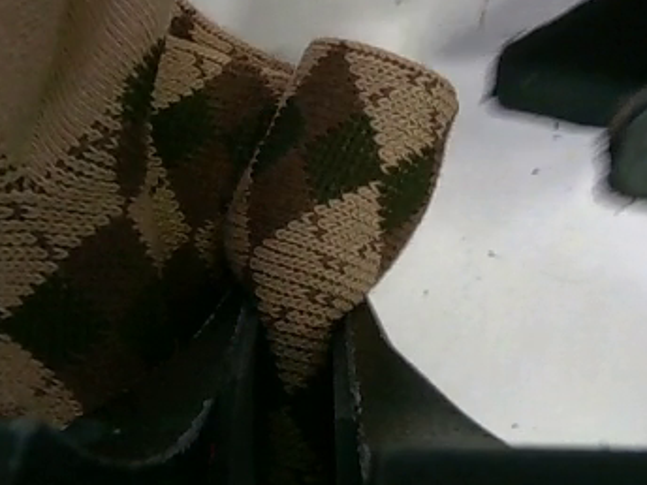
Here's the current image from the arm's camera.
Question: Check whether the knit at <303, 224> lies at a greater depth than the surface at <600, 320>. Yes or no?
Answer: No

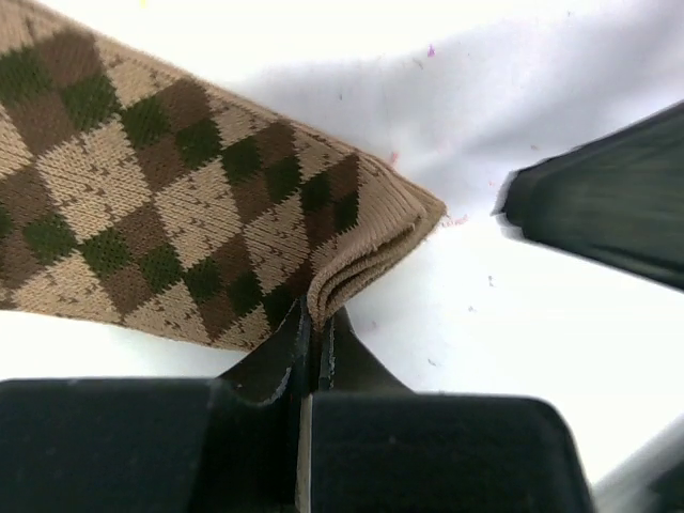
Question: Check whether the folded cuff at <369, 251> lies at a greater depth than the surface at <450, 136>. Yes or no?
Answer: No

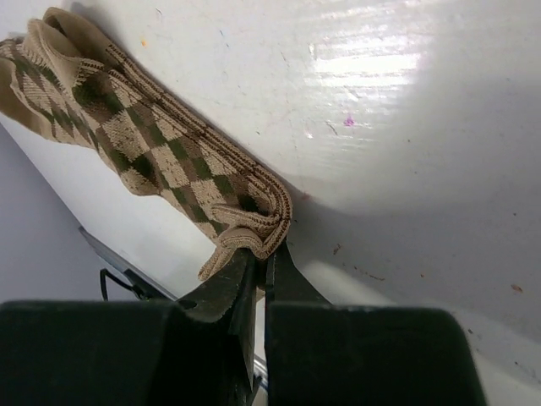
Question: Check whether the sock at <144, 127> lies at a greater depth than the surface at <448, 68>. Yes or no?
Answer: Yes

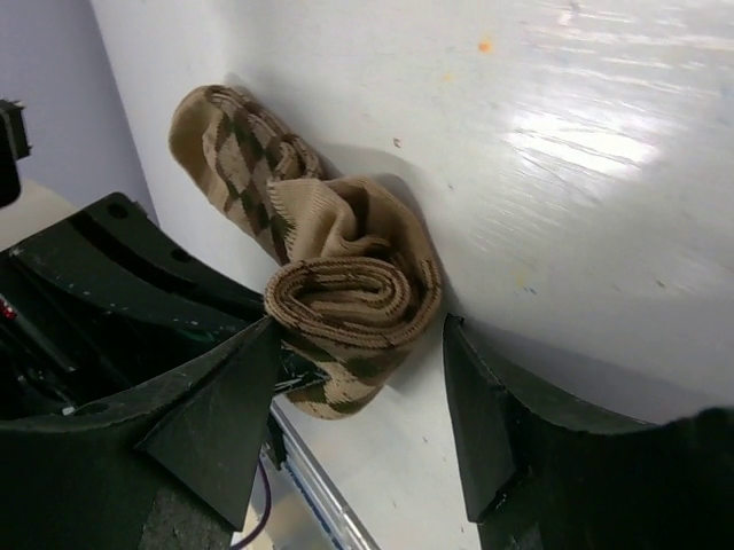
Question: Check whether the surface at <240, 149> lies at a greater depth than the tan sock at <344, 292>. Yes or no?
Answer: Yes

